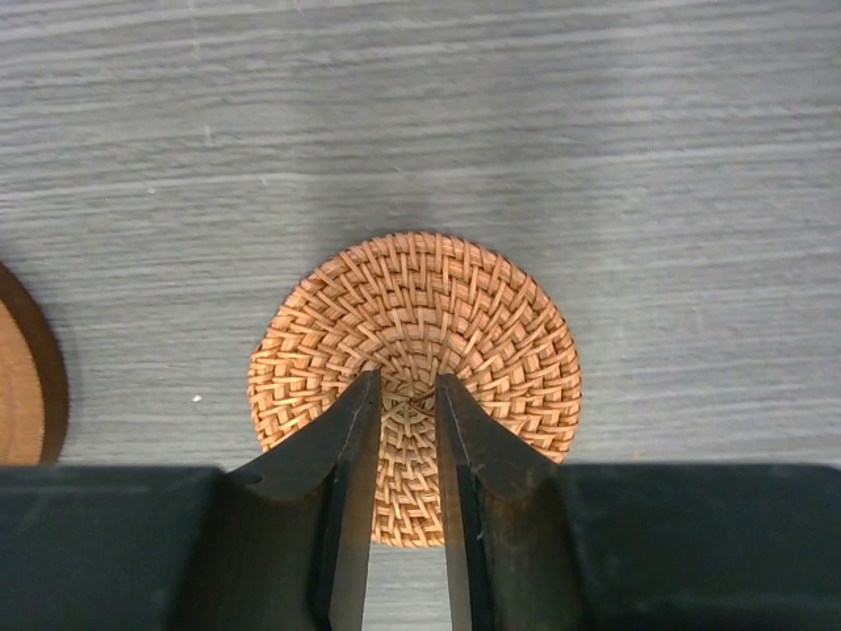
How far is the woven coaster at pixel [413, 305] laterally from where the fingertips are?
From here, 2 mm right.
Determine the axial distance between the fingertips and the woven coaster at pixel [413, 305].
That'd be 15 mm.
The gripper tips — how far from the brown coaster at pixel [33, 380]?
It's 112 mm.
